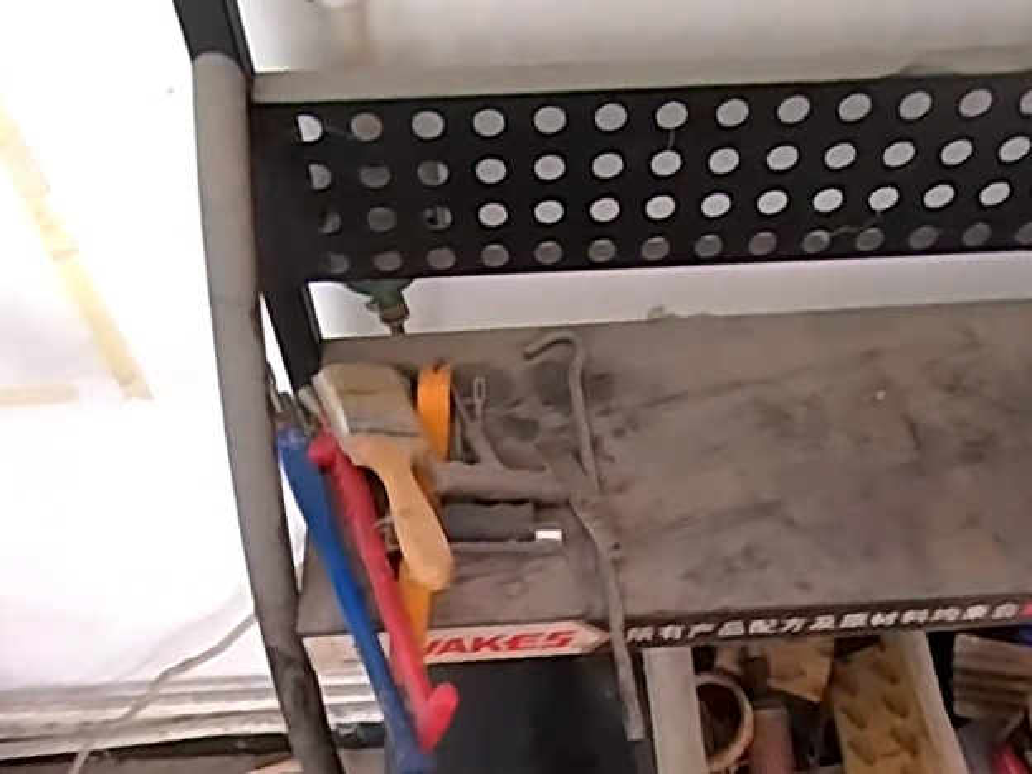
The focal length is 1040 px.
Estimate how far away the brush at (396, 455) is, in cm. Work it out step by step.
Edge pixels: (352, 363), (441, 590)
Real span across the view: about 13.7 cm
Span in pixels = sqrt((441 - 352)^2 + (590 - 363)^2) = 244 px
Distance from the camera = focal length * real span / span in pixels = 1040 * 13.7 / 244 = 58.4 cm
